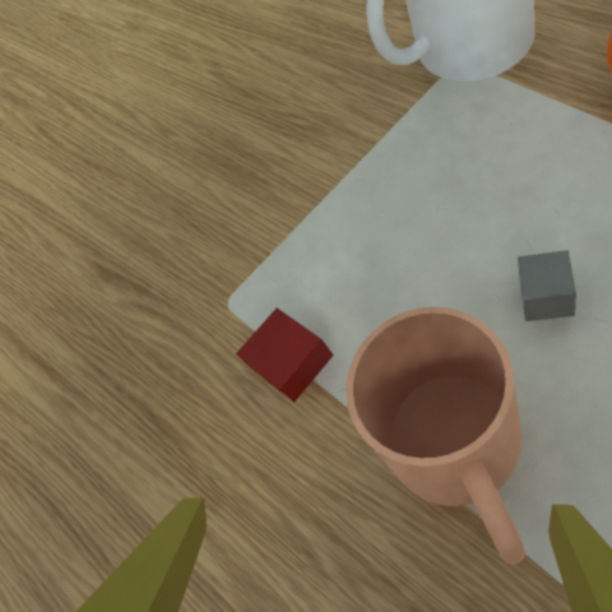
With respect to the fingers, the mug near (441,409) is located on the right.
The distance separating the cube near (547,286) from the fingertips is 8.0 in.
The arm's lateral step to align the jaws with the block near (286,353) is 2.0 in to the left.
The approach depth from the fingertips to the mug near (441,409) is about 6.7 in.
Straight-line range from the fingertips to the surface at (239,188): 13.2 in.
